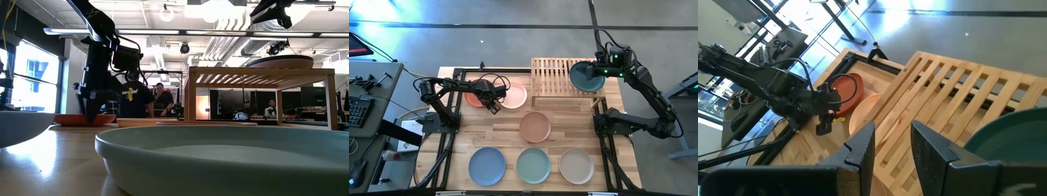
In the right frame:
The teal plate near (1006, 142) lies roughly 0.16 m from the fingertips.
